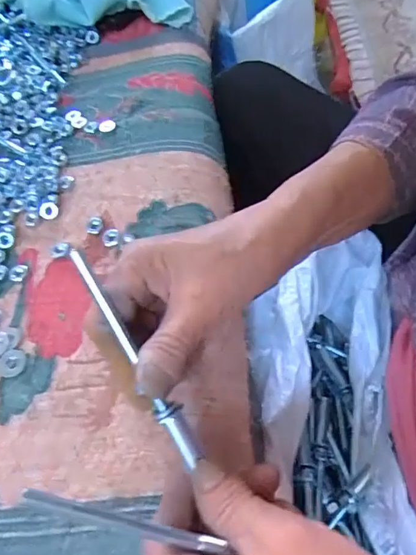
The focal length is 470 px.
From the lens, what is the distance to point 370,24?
0.803 metres

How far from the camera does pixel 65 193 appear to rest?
394 millimetres

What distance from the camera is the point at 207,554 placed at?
8.47 inches

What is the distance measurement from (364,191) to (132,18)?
0.360 metres

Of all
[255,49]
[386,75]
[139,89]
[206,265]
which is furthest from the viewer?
[386,75]

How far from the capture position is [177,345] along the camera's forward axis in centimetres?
23.3

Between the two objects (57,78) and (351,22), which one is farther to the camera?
(351,22)

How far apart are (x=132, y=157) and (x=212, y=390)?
210 millimetres

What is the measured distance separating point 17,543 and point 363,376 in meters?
0.273

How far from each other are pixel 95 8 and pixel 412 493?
0.530 meters

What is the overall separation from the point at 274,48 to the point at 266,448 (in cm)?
59.9

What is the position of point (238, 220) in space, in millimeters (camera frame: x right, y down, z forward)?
(16, -32, 256)

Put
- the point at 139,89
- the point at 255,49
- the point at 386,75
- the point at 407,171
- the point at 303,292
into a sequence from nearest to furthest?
the point at 407,171
the point at 303,292
the point at 139,89
the point at 255,49
the point at 386,75

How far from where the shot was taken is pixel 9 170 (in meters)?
0.401

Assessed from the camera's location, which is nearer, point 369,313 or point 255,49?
point 369,313

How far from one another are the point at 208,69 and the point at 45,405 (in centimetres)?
35.1

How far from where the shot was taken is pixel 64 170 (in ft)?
1.320

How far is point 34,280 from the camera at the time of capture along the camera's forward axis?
14.14 inches

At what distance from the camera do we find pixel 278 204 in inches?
10.33

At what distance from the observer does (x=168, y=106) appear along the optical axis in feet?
1.403

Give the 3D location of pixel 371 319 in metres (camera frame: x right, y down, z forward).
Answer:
(0.137, 0.034, 0.401)

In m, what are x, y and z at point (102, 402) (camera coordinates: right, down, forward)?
(-0.067, 0.078, 0.304)

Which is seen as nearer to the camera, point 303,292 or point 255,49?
point 303,292
